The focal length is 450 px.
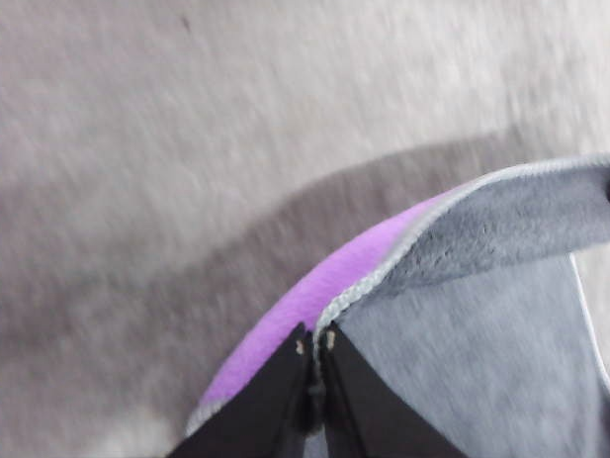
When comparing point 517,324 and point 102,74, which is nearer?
point 102,74

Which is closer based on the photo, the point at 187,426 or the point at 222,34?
the point at 187,426

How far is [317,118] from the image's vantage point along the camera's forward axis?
0.567ft

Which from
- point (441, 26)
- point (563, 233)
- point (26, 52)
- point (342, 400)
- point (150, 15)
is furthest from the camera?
point (563, 233)

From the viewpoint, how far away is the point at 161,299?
5.17 inches

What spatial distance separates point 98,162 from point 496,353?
0.20 m

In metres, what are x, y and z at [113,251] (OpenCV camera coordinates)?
(-0.053, 0.006, 0.125)

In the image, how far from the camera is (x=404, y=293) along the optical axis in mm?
188

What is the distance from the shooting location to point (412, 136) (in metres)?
0.20

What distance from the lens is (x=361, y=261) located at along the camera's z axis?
0.483 ft

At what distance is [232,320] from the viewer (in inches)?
5.63

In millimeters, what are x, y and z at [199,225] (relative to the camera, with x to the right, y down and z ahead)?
(-33, -1, 140)

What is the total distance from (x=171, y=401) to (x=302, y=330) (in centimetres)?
4.4

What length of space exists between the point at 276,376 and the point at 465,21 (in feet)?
0.73

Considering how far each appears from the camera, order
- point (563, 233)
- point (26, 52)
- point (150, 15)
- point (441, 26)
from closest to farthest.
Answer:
1. point (26, 52)
2. point (150, 15)
3. point (441, 26)
4. point (563, 233)

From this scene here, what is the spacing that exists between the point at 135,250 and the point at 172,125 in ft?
0.13

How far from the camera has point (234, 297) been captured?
0.473ft

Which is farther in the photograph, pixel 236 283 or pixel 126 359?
pixel 236 283

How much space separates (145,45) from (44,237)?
0.210 ft

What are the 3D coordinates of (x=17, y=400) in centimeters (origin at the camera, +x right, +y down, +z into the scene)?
(-6.9, 4.1, 10.9)

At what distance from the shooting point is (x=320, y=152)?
17.1 cm

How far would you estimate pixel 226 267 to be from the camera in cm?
14.4

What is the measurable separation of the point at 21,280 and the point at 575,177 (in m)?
0.24
